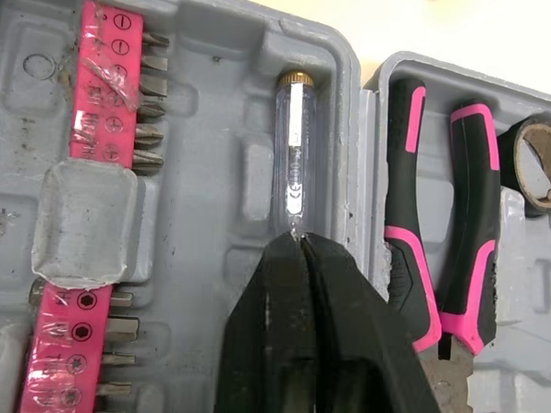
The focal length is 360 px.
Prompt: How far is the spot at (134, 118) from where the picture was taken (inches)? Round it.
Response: Roughly 4in.

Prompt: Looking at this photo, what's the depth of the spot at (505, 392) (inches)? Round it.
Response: Roughly 5in.

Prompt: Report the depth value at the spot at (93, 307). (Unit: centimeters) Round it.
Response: Roughly 9cm.

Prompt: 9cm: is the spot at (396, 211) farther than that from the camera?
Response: Yes.

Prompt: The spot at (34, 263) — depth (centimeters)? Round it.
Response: Roughly 9cm.

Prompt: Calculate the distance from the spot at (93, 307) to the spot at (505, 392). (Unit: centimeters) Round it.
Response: Roughly 15cm.

